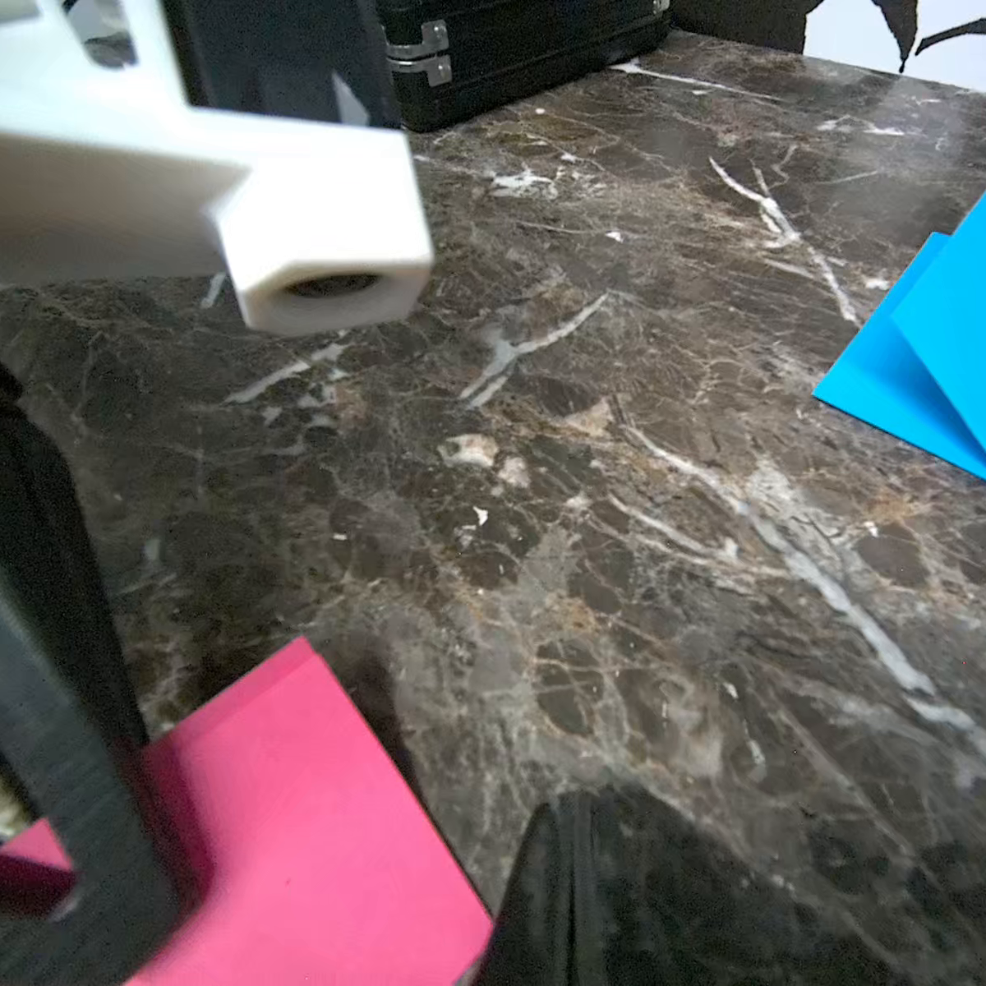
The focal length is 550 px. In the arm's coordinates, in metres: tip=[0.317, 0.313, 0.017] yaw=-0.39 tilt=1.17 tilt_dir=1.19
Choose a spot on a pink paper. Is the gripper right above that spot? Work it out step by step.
Pink paper: at (340, 898)
Spot straight below the gripper: (570, 833)
Gap right in the image ≈ -0.036 m
Gap up in the image ≈ -0.010 m
Image right, in the arm's axes = (cos(yaw), sin(yaw)) = (cos(-0.39), sin(-0.39)) = (0.925, -0.380)
Image up, in the arm's axes = (-sin(yaw), cos(yaw)) = (0.380, 0.925)
Move = gap right × image right + gap up × image up = -0.036 × (0.925, -0.380) + (-0.010) × (0.380, 0.925) = (-0.037, 0.004) m
Target = tip + move = (0.317, 0.313) + (-0.037, 0.004) = (0.280, 0.317) m
Distance to move = √((-0.037)² + 0.004²) = 0.037 m
Lined up (within 0.02 m)? 0.037 ≥ 0.02, so no
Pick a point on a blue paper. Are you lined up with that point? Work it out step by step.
Blue paper: at (954, 371)
Spot straight below the gripper: (570, 833)
Gap right in the image ≈ 0.100 m
Gap up in the image ≈ 0.096 m
Image right, in the arm's axes = (cos(yaw), sin(yaw)) = (cos(-0.39), sin(-0.39)) = (0.925, -0.380)
Image up, in the arm's axes = (-sin(yaw), cos(yaw)) = (0.380, 0.925)
Move = gap right × image right + gap up × image up = 0.100 × (0.925, -0.380) + 0.096 × (0.380, 0.925) = (0.129, 0.051) m
Target = tip + move = (0.317, 0.313) + (0.129, 0.051) = (0.446, 0.364) m
Distance to move = √(0.129² + 0.051²) = 0.139 m
Lined up (within 0.02 m)? 0.139 ≥ 0.02, so no
